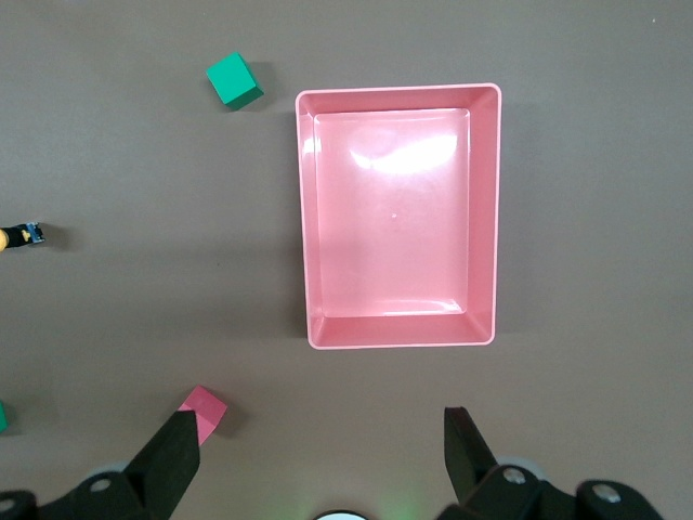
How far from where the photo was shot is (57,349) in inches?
25.99

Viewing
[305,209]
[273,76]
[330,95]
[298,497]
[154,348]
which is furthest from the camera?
[298,497]

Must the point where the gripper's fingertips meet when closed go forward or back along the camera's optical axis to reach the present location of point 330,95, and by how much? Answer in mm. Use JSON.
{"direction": "forward", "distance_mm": 327}

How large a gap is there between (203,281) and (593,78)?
617 millimetres

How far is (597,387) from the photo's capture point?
64.6 cm

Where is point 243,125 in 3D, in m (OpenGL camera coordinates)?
(-0.148, 0.190, -0.582)

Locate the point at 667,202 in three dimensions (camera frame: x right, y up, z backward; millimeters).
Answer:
(449, 84, -585)

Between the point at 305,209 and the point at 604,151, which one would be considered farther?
the point at 604,151

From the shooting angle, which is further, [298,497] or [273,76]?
[298,497]

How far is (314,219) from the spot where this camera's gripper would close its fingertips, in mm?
436

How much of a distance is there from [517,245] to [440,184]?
14.3cm

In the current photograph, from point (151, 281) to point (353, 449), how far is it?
41.6 centimetres

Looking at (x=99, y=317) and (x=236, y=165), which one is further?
(x=99, y=317)

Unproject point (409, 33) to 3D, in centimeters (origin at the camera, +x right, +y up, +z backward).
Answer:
(8.0, 30.2, -55.1)

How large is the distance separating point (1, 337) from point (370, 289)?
589mm

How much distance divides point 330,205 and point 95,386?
48.1cm

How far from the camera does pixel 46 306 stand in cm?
64.5

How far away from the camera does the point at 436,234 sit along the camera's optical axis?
607 mm

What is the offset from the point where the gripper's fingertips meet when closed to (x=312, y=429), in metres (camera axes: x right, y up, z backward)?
(-0.049, -0.212, -0.512)

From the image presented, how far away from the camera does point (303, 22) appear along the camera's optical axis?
1.810 feet

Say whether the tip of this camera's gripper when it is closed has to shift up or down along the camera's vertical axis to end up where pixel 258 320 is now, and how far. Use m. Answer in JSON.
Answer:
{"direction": "down", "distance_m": 0.029}

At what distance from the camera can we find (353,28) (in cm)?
55.2

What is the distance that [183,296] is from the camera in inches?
25.04

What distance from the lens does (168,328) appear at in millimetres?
648

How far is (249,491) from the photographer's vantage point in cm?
70.4

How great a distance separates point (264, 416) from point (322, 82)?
51.4 cm

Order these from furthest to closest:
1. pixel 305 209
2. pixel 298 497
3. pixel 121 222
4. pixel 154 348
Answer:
pixel 298 497 → pixel 154 348 → pixel 121 222 → pixel 305 209
